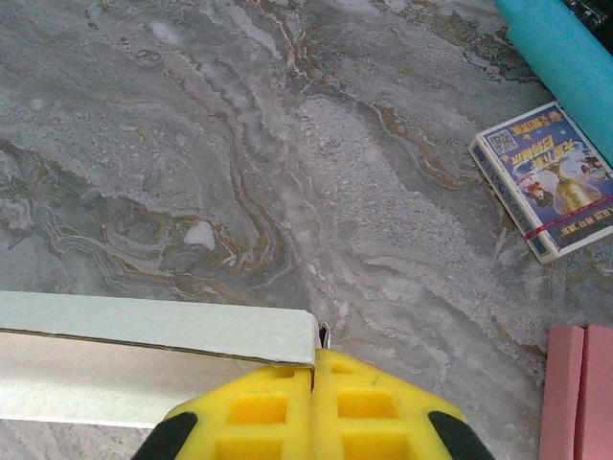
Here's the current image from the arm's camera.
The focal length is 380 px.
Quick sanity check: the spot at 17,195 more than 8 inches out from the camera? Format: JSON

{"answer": true}

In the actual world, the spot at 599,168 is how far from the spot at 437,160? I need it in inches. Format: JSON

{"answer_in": 3.7}

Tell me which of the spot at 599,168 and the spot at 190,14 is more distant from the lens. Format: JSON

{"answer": "spot at 190,14"}

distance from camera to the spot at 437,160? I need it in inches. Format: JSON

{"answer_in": 9.9}

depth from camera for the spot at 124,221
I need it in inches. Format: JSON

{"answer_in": 10.0}

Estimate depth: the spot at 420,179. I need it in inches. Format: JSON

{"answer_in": 9.8}

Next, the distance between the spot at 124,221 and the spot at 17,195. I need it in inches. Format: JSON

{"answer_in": 3.4}

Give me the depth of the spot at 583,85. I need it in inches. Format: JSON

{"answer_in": 8.6}

